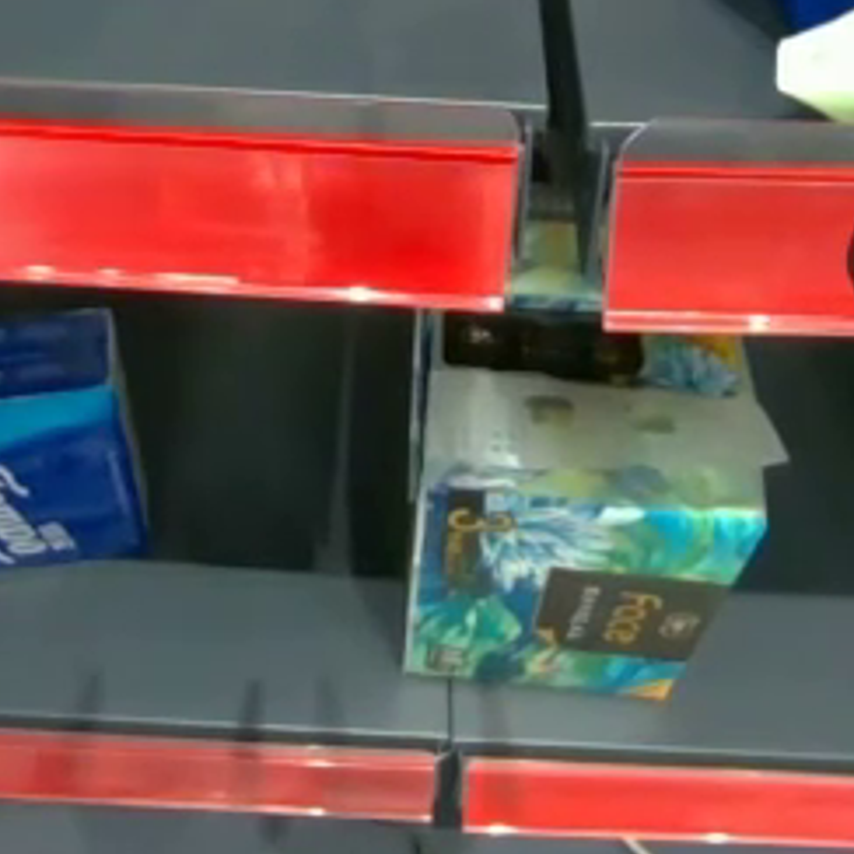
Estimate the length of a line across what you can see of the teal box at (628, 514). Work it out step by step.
Actual size: about 13.4 cm
Edges: (416, 501), (766, 524)
Apparent size = sqrt((766 - 416)^2 + (524 - 501)^2) = 351 px
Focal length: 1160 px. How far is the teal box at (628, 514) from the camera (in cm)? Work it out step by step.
Depth = focal length * actual size / apparent size = 1160 * 13.4 / 351 = 44.3 cm
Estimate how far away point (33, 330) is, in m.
0.551
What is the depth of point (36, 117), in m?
0.238
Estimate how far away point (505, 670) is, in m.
0.567
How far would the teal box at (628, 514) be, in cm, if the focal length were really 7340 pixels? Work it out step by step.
Depth = focal length * actual size / apparent size = 7340 * 13.4 / 351 = 280.2 cm
